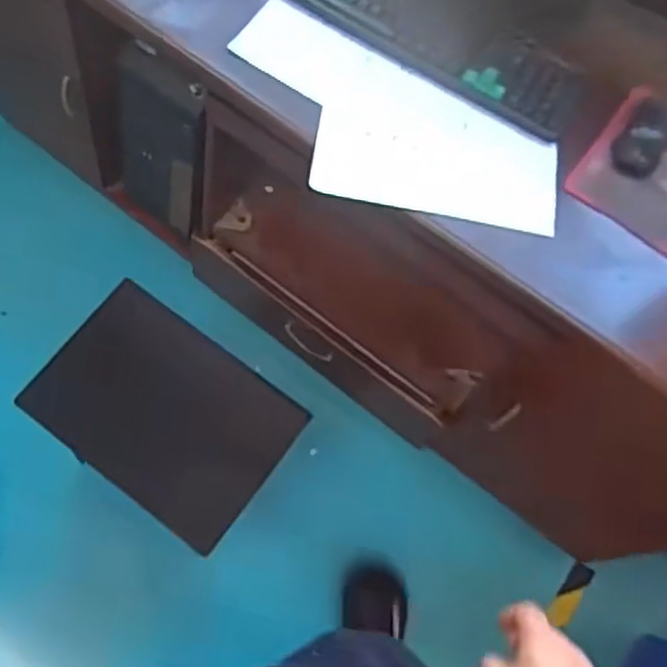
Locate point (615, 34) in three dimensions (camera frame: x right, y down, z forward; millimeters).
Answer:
(353, -382, 1007)

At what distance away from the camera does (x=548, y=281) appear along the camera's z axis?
91.2cm

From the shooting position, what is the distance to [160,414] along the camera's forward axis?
0.990 m

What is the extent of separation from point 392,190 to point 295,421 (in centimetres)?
34.4

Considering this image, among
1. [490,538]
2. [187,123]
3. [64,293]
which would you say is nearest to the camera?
[187,123]

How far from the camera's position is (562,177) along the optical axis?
0.939 metres

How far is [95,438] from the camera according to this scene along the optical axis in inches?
37.92

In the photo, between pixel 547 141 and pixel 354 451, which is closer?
pixel 547 141

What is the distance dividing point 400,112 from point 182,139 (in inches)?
16.66

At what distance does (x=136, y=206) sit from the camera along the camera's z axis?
1.457 metres

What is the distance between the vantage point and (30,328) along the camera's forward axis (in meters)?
1.415

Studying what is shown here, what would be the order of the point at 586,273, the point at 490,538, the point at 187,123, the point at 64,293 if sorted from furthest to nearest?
the point at 64,293, the point at 490,538, the point at 187,123, the point at 586,273

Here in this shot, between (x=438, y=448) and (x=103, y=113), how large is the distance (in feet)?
2.819

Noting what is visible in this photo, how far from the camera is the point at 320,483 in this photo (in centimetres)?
136.8

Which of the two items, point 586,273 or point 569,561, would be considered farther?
point 569,561

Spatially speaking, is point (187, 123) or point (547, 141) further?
point (187, 123)

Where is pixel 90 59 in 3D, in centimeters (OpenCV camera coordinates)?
(-39.1, -43.8, 112.2)

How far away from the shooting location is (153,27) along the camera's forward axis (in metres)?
0.921

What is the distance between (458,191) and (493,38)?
8.91 inches

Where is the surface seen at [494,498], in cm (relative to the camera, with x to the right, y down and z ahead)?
(28.6, 30.5, 137.7)

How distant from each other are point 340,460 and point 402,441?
0.408 feet

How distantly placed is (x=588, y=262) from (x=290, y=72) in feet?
1.407

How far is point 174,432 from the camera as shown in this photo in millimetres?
990
